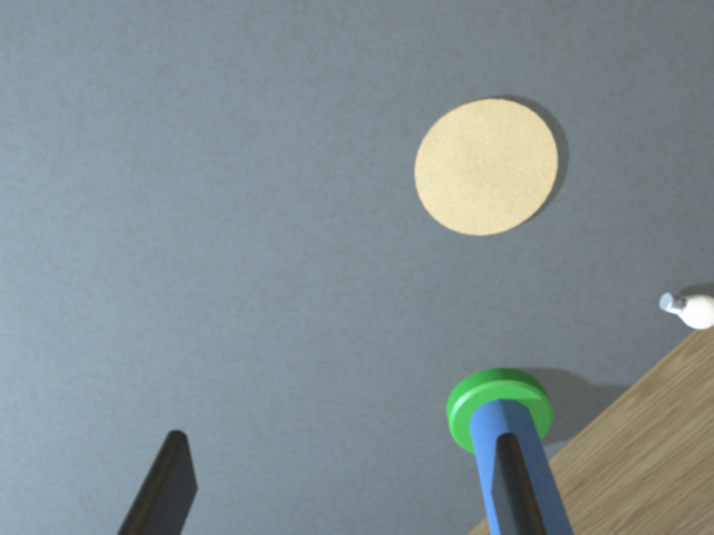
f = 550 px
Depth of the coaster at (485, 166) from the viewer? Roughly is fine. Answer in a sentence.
The distance from the camera to the coaster at (485, 166) is 0.39 meters.
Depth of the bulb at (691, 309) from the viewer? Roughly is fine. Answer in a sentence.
The distance from the camera to the bulb at (691, 309) is 0.42 meters.
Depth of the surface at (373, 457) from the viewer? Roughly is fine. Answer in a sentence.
The distance from the camera to the surface at (373, 457) is 0.53 meters.
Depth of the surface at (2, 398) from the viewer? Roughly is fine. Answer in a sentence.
The distance from the camera to the surface at (2, 398) is 0.51 meters.
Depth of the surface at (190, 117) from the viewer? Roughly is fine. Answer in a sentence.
The distance from the camera to the surface at (190, 117) is 0.39 meters.
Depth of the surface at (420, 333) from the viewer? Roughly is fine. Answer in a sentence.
The distance from the camera to the surface at (420, 333) is 0.47 meters.
